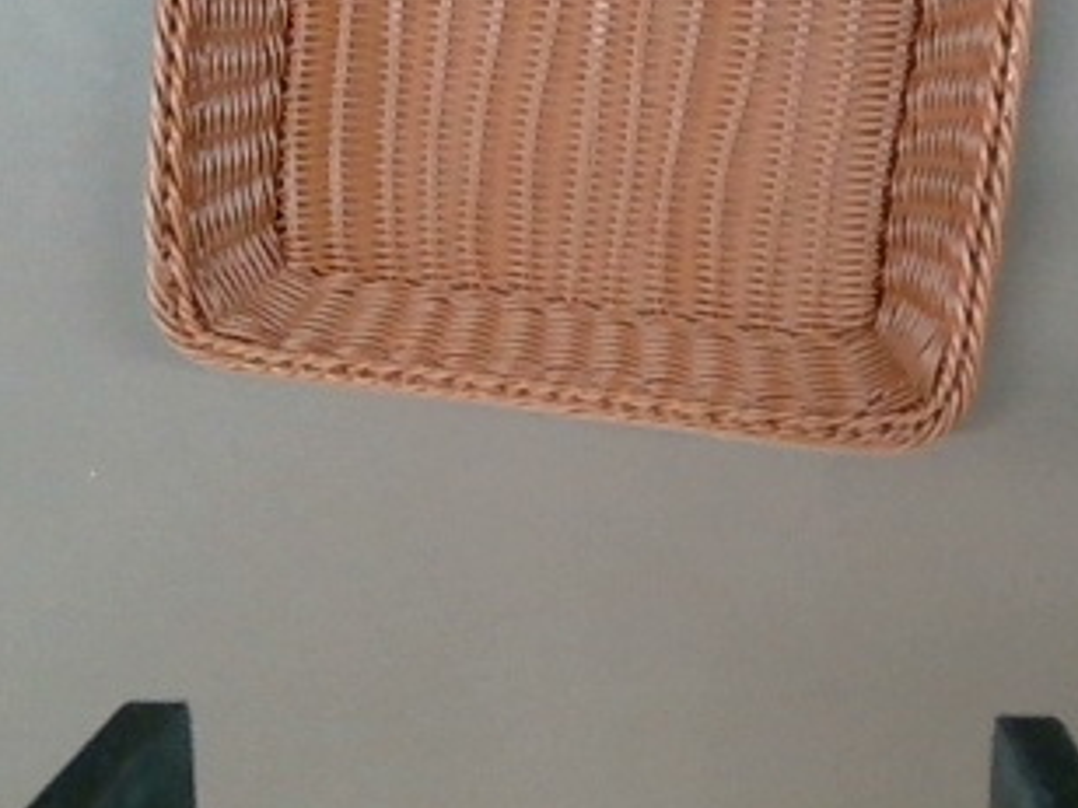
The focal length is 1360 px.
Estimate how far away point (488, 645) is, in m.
0.64
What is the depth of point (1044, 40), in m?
0.59
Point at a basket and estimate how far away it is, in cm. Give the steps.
Pixel: (603, 106)
Edges: (157, 50), (1008, 160)
Span in the image = √((1008 - 157)² + (160 - 50)²) = 858 px
Real span ≈ 34.4 cm
Distance from the camera = focal length · real span / span in the image = 1360 · 34.4 / 858 = 54.5 cm
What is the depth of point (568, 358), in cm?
58.2
